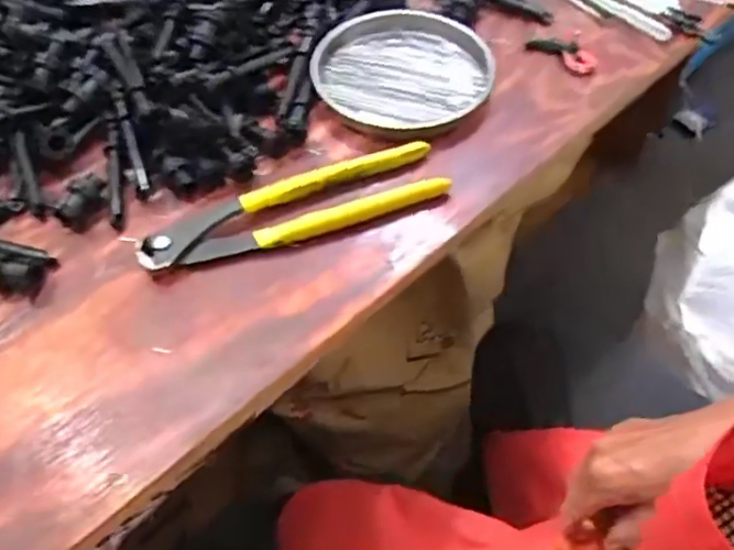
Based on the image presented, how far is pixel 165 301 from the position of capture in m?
0.407

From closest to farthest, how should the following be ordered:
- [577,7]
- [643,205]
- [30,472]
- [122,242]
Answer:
1. [30,472]
2. [122,242]
3. [577,7]
4. [643,205]

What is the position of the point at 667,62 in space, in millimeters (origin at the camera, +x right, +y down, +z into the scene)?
(237, -168, 515)

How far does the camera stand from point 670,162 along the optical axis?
1.407 meters

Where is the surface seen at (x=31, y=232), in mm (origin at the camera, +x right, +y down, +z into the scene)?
(-222, -28, 436)

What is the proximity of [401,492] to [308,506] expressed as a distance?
9.8cm

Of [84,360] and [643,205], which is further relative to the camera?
[643,205]

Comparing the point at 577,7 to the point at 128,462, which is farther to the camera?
the point at 577,7

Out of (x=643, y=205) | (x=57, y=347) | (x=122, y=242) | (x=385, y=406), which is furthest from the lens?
(x=643, y=205)

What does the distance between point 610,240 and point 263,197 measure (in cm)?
115.4

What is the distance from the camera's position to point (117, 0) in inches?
21.35

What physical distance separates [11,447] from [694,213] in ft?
2.172

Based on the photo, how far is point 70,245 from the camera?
0.431 m

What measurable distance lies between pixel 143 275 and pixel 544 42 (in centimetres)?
36.1

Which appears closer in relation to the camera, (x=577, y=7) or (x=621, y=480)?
(x=621, y=480)

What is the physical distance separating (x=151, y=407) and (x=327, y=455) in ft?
2.106

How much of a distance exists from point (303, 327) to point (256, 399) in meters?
0.050

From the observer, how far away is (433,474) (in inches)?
39.87

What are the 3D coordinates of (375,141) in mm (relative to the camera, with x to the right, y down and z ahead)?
(6, -97, 474)

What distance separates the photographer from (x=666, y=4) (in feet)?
1.778

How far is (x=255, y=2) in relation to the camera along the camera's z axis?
518 millimetres

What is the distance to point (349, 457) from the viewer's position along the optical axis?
987mm

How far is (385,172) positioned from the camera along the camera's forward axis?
456 mm
